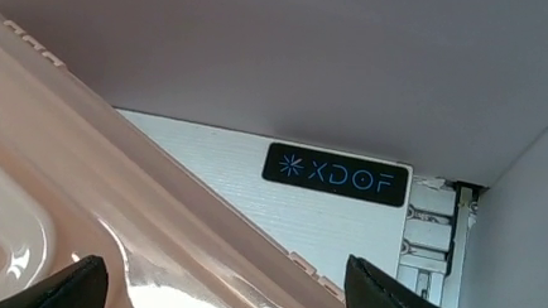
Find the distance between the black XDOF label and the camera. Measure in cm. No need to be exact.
about 38 cm
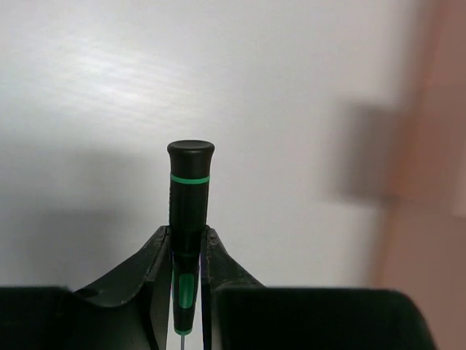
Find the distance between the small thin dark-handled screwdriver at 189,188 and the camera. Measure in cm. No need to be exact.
about 12 cm
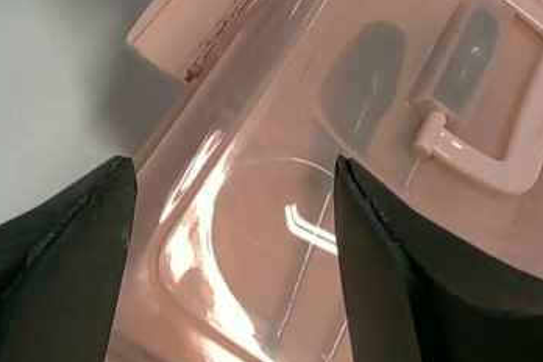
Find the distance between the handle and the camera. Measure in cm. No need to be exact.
about 30 cm
